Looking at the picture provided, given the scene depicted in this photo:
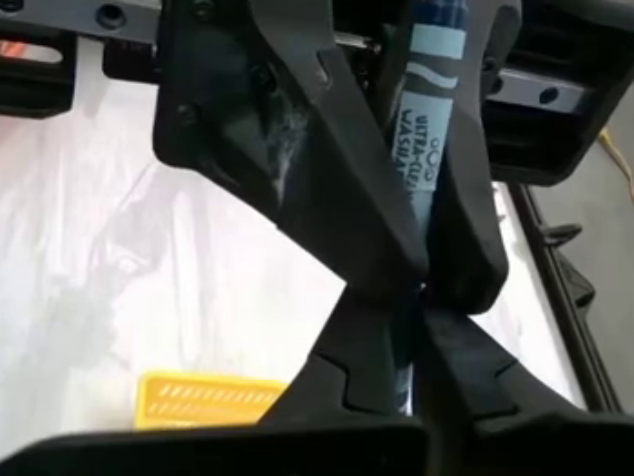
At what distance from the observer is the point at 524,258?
0.70 metres

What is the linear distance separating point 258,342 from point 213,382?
0.10 m

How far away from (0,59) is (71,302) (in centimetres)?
29.0

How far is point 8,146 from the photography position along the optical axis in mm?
454

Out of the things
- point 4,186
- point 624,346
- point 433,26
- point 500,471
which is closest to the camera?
point 500,471

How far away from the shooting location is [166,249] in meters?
0.48

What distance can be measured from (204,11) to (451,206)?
7.9 cm

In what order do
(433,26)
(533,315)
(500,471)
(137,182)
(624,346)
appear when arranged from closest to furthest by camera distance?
(500,471) < (433,26) < (137,182) < (533,315) < (624,346)

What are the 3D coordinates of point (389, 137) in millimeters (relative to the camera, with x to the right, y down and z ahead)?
(14, -19, 111)

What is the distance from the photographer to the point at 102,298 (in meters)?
0.43

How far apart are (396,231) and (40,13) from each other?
0.11 metres

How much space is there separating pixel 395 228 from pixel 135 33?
0.10 m

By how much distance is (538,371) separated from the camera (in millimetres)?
616

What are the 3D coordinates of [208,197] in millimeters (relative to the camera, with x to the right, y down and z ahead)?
(-95, -36, 523)

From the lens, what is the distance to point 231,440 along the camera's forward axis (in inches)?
1.43

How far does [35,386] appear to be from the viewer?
0.38 m

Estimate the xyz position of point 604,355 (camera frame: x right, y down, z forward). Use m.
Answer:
(1.066, 0.434, 2.148)

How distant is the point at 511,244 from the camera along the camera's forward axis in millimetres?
704

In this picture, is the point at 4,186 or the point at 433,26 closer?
the point at 433,26

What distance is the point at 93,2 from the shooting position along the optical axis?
14.9 cm

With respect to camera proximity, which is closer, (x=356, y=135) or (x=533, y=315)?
(x=356, y=135)

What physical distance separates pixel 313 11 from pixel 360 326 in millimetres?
77

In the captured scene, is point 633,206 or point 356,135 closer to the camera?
point 356,135
